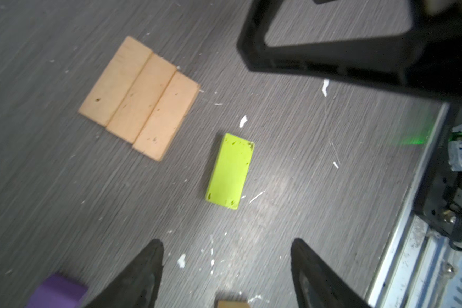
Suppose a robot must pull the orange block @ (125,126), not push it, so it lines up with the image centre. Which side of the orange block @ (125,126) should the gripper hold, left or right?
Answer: right
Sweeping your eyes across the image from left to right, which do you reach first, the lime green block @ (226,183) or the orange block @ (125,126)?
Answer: the orange block
